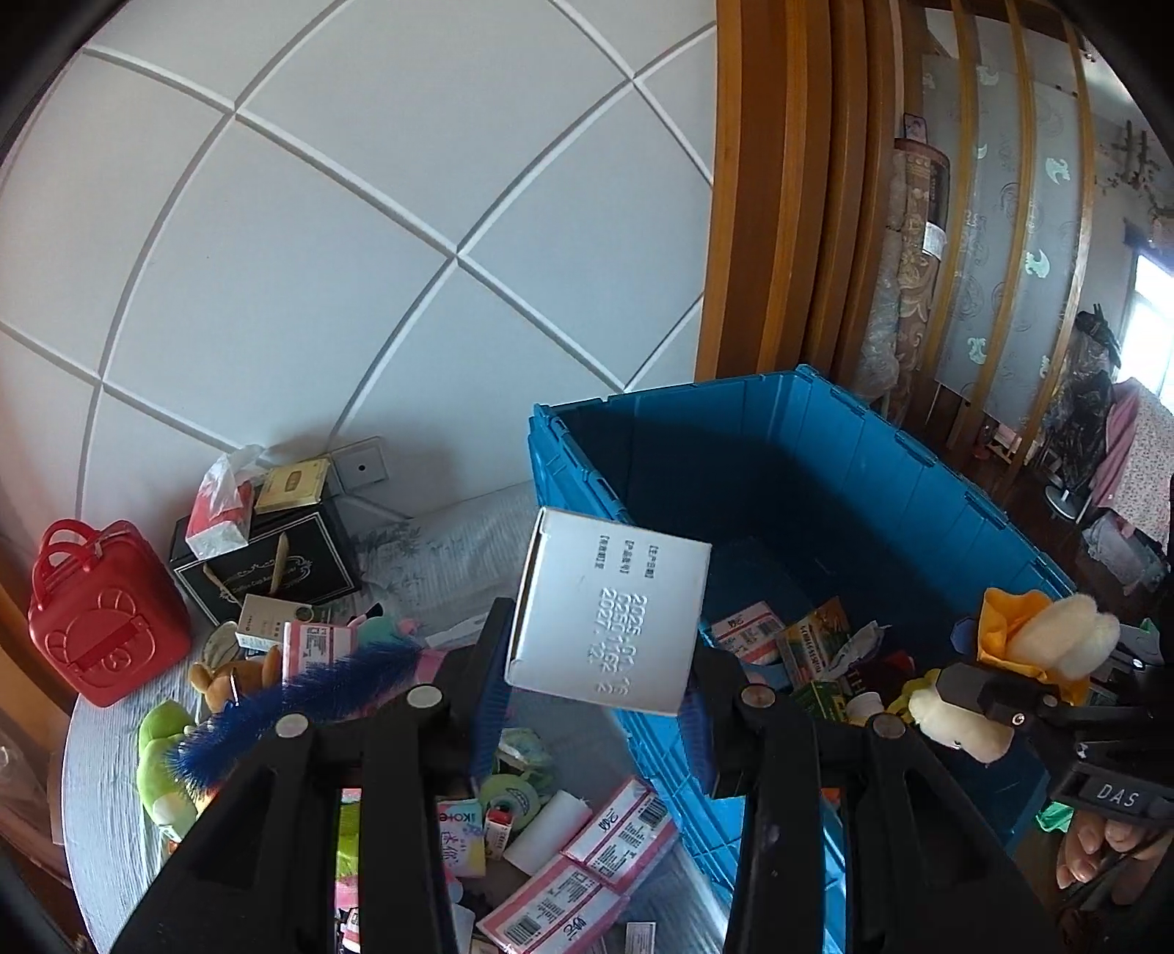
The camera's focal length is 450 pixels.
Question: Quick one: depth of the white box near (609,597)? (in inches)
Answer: 3.3 in, roughly.

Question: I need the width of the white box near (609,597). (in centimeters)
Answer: Somewhere near 3.5 cm.

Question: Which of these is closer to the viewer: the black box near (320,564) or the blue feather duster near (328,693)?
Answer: That would be the blue feather duster.

